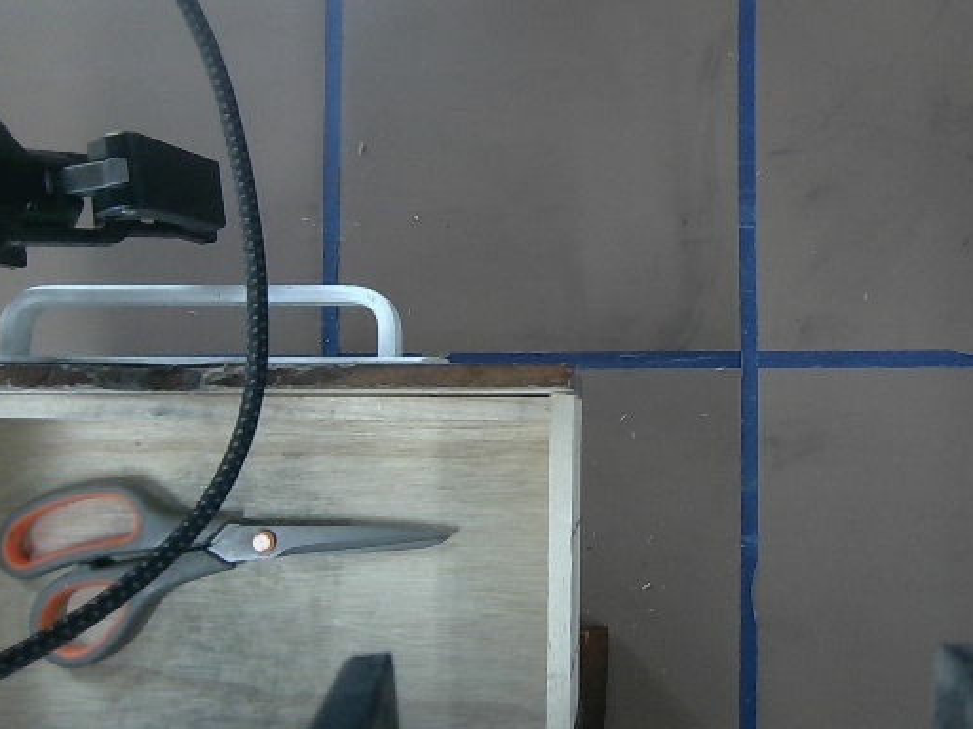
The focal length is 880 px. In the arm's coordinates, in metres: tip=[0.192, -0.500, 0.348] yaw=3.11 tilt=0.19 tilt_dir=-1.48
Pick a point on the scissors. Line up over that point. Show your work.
Scissors: at (101, 528)
Going straight down, the gripper lands at: (636, 501)
Gap right in the image ≈ -0.237 m
Gap up in the image ≈ 0.004 m
Image right, in the arm's axes = (cos(yaw), sin(yaw)) = (cos(3.11), sin(3.11)) = (-1.000, 0.032)
Image up, in the arm's axes = (-sin(yaw), cos(yaw)) = (-0.032, -1.000)
Move = gap right × image right + gap up × image up = -0.237 × (-1.000, 0.032) + 0.004 × (-0.032, -1.000) = (0.237, -0.012) m
Target = tip + move = (0.192, -0.500) + (0.237, -0.012) = (0.429, -0.512) m
Distance to move = √(0.237² + (-0.012)²) = 0.237 m
Already lined up (within 0.02 m)? 0.237 ≥ 0.02, so no
